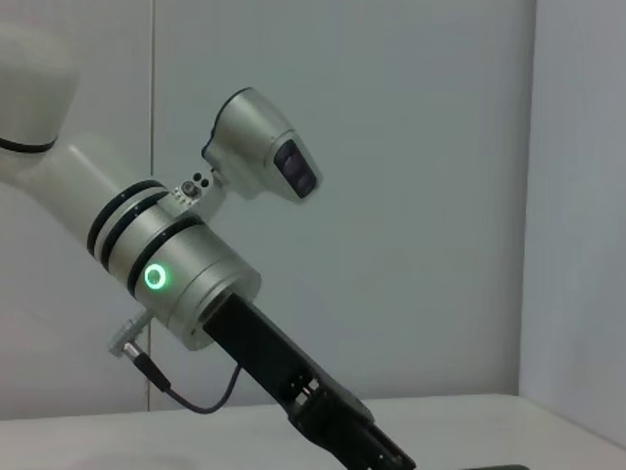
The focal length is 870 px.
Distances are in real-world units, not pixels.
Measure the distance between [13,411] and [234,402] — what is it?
193mm

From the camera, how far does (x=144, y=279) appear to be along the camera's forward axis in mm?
453

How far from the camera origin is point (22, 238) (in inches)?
28.94

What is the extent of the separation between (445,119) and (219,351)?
0.994 feet

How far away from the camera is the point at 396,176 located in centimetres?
82.5

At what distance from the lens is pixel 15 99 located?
0.46 meters

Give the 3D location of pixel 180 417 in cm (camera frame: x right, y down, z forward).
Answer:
(-11.7, 16.1, 77.7)

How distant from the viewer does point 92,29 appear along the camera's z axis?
726mm

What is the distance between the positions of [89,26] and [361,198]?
0.28m

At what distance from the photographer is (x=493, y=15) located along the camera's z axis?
82.7 cm

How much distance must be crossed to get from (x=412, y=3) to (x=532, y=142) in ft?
0.58

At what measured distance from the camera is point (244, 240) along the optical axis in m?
0.79

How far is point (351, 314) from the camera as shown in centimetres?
83.3

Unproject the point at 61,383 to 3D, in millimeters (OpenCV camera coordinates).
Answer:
(-219, 129, 765)

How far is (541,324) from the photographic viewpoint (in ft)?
2.75

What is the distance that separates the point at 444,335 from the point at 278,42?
1.067 feet

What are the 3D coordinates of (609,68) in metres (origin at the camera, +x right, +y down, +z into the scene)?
(0.246, -0.138, 0.736)

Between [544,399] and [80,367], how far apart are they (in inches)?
16.97
